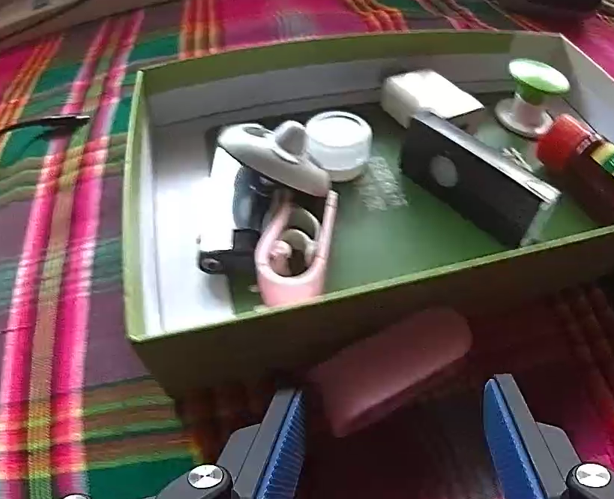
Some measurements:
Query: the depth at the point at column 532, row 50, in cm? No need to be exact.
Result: 23 cm
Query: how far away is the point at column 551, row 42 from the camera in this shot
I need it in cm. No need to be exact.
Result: 23 cm
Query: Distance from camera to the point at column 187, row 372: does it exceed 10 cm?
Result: yep
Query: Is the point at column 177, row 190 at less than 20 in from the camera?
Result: yep
